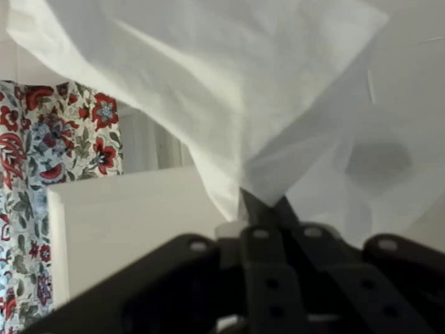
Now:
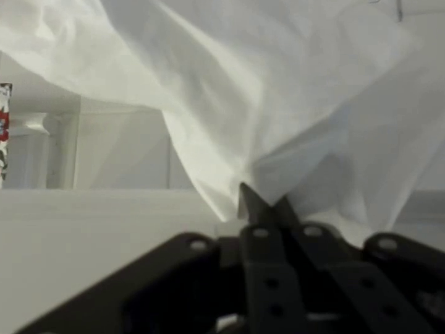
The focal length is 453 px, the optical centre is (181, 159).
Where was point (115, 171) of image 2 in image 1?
hidden
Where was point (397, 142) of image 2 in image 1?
out of view
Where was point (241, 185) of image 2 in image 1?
moved
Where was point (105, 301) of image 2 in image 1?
on the gripper
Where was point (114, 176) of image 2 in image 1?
hidden
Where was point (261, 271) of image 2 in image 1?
on the gripper
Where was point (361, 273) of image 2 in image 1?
on the gripper
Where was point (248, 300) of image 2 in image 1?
on the gripper
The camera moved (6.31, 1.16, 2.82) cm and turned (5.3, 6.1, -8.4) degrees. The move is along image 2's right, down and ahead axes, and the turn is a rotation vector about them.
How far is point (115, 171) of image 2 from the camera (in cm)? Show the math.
In image 1: hidden, so can't triangulate
Depth ≈ 52.0 cm
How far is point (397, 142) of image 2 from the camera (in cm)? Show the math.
In image 1: out of view, so can't triangulate
Depth ≈ 16.8 cm
